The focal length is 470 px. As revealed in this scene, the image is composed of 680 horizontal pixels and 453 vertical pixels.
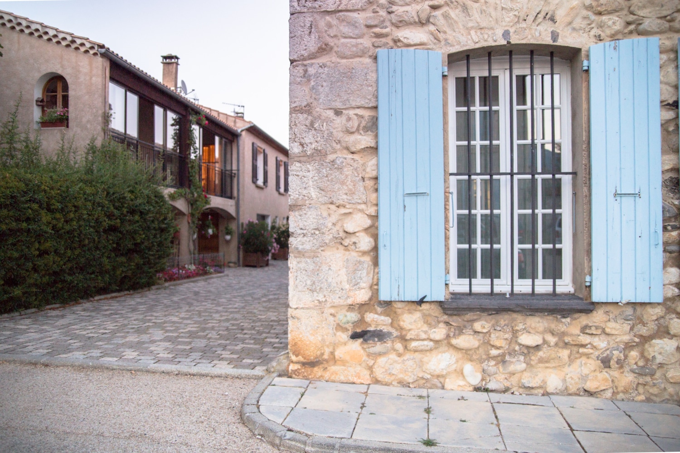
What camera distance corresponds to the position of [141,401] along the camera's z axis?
3551 millimetres

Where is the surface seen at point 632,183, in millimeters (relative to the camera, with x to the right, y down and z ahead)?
(2189, -324, 3498)

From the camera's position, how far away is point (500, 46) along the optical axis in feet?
11.9

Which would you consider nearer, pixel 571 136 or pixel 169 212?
pixel 571 136

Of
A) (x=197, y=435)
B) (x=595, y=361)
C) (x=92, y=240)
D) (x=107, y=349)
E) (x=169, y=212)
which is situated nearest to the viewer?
(x=197, y=435)

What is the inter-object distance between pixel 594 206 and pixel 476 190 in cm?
88

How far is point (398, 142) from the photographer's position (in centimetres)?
372

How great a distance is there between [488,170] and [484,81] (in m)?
0.76

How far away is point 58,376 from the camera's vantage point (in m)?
4.09

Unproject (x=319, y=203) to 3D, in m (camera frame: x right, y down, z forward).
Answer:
(-0.16, -0.19, 3.82)

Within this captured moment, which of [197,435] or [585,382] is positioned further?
[585,382]

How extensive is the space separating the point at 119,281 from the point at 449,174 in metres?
7.71

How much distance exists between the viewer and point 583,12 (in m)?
3.57

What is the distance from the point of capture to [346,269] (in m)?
3.79

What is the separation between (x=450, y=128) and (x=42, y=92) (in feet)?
35.2

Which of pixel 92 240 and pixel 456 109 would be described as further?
pixel 92 240

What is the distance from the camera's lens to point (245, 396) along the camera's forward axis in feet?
12.1

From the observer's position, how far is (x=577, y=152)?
374cm

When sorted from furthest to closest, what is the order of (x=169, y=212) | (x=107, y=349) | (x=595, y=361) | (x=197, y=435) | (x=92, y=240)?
1. (x=169, y=212)
2. (x=92, y=240)
3. (x=107, y=349)
4. (x=595, y=361)
5. (x=197, y=435)

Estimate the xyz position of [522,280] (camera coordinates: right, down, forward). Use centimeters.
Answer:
(150, 45, 384)

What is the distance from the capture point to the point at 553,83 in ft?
12.6

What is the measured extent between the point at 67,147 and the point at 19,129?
1201mm

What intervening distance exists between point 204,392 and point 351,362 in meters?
1.20
